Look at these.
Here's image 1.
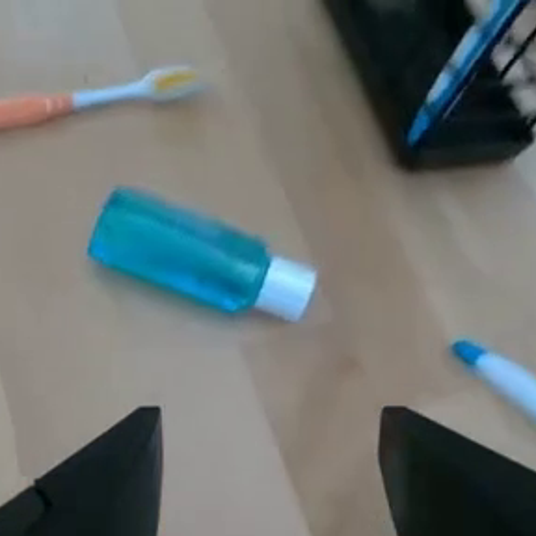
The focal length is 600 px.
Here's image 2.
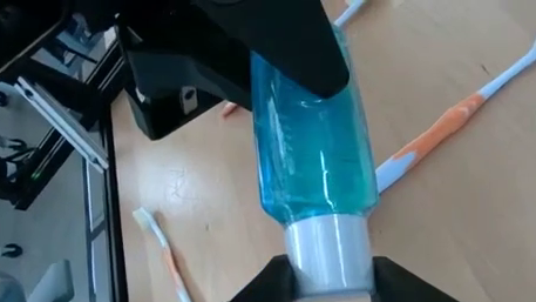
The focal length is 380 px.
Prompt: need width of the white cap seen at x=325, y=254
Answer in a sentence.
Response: From the image, the width of the white cap seen at x=325, y=254 is estimated at 2.1 cm.

